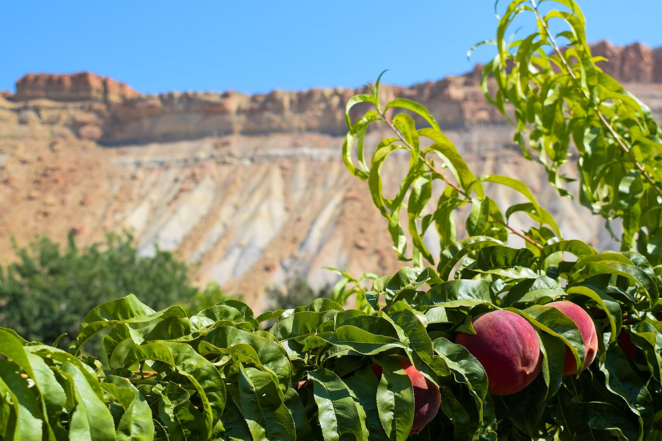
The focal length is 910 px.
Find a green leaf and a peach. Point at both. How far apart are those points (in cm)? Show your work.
Green leaf: at (120, 317), depth ≈ 77.6 cm
Peach: at (504, 350), depth ≈ 77.9 cm
Gap in the image plane ≈ 33.0 cm
Depth gap = 77.9 - 77.6 = 0.3 cm
Total distance = √(gap in the image plane² + depth gap²) = √(33.0² + 0.3²) = 33.0 cm
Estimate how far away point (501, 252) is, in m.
0.797
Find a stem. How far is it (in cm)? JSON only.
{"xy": [456, 186], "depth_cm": 85.5}
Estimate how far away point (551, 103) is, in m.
0.868
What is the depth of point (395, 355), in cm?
77.7
